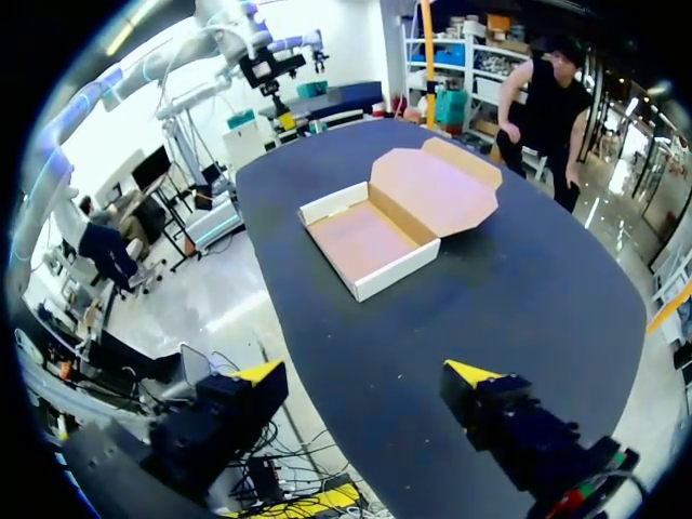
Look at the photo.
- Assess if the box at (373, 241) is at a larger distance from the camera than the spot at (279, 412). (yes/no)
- No.
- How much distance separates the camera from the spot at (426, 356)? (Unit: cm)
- Roughly 25.6 cm from the viewpoint.
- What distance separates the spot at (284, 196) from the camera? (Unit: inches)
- 19.5 in or so.
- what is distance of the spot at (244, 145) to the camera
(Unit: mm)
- It's 2204 mm away.
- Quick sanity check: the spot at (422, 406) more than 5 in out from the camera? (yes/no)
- Yes.
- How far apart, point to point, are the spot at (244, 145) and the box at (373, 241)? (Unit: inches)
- That's roughly 111.8 in.
